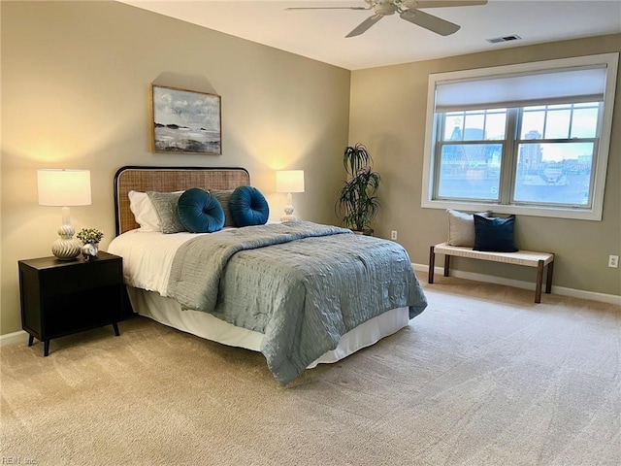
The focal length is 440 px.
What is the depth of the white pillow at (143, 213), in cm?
375.4
